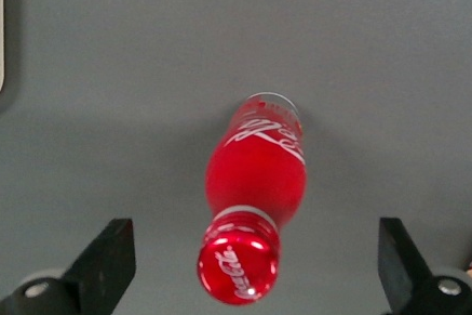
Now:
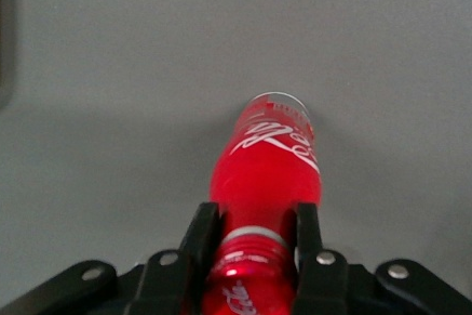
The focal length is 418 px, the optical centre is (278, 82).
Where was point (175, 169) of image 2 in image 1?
[170, 164]
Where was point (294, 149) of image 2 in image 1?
[281, 143]
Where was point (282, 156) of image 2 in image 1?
[270, 148]
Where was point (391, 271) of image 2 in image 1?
on the gripper
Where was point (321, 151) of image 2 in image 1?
[308, 146]
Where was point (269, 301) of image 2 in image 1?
[255, 264]
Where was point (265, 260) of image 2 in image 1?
[252, 230]
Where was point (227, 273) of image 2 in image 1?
[219, 240]
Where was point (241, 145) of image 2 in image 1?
[234, 139]
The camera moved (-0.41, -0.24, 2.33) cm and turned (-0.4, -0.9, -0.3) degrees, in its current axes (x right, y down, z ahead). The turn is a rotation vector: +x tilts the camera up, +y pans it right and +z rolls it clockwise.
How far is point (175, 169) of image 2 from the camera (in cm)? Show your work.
Same point in image 1: (170, 164)
Lens distortion: small
Without the rotation = (170, 164) rotated by (0.4, 0.9, 0.3) degrees = (177, 160)
Shift in y = 160 - 169 = -9 px, too small to triangulate
Estimated depth ~ 30.3 cm
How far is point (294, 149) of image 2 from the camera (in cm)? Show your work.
Same point in image 1: (281, 143)
Lens distortion: small
Without the rotation = (281, 143) rotated by (0.4, 0.9, 0.3) degrees = (287, 140)
Shift in y = 140 - 149 = -9 px, too small to triangulate
Estimated depth ~ 19.2 cm
